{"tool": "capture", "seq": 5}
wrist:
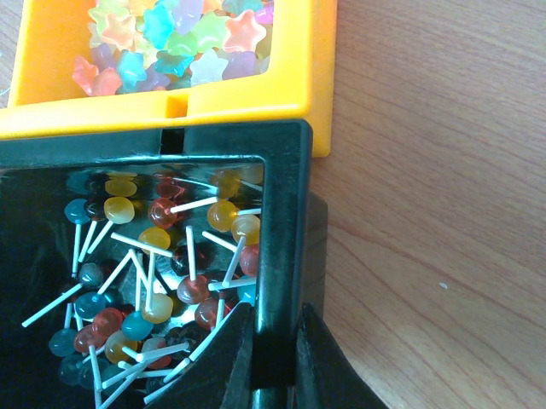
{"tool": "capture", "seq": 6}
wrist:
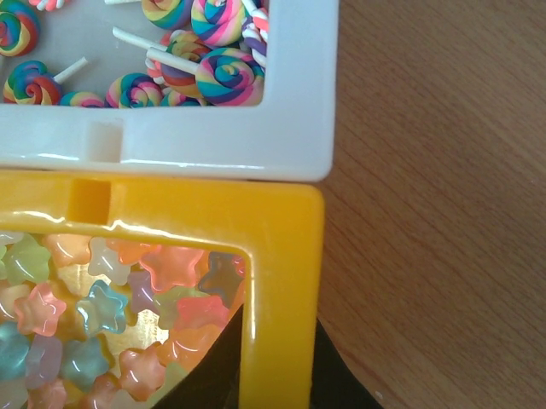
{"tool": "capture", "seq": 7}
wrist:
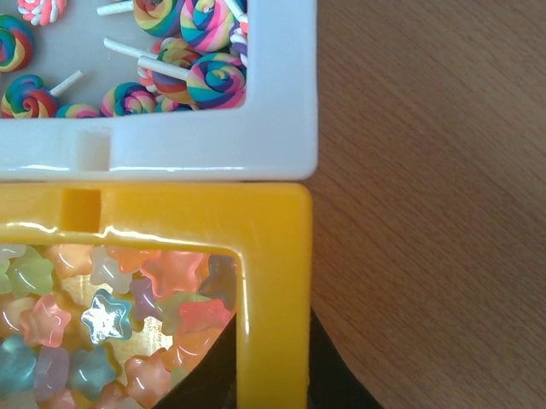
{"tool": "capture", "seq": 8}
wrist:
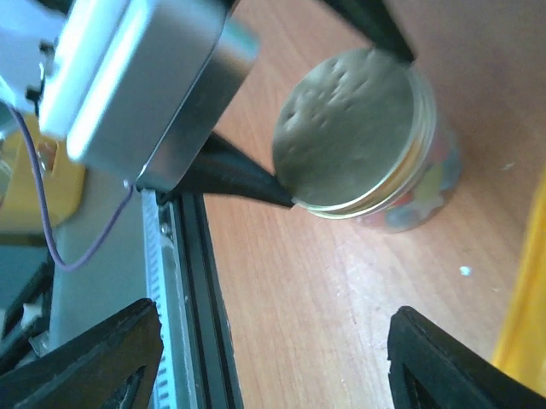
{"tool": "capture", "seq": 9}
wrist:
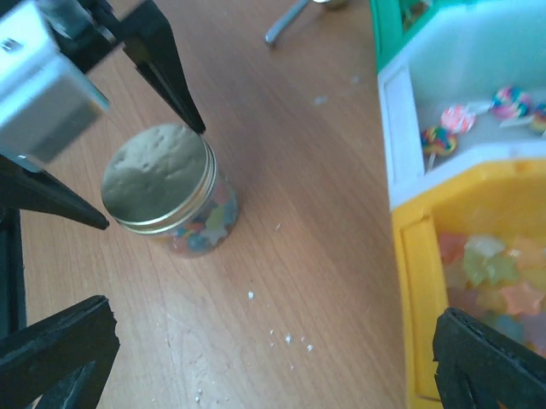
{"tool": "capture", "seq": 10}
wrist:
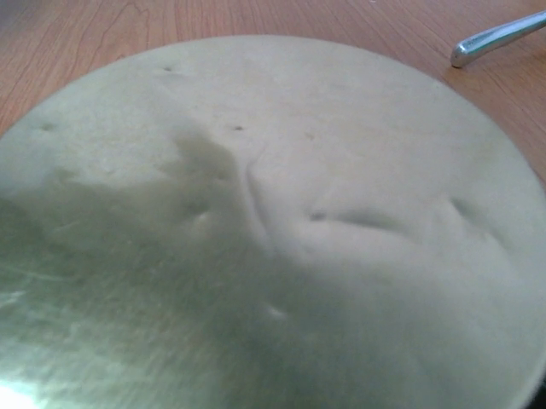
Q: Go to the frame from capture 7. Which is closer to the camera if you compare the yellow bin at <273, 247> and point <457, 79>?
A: The yellow bin at <273, 247>
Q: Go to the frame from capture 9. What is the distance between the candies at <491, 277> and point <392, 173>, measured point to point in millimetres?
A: 86 millimetres
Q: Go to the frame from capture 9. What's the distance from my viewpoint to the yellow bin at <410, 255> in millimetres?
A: 192 millimetres
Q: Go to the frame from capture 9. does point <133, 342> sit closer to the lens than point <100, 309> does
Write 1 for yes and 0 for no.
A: 0
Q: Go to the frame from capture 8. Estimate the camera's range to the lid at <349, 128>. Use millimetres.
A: 154 millimetres
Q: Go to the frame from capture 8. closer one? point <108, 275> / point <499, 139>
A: Point <499, 139>
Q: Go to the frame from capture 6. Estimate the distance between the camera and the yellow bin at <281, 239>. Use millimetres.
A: 65 millimetres
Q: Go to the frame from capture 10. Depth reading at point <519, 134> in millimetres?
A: 160 millimetres
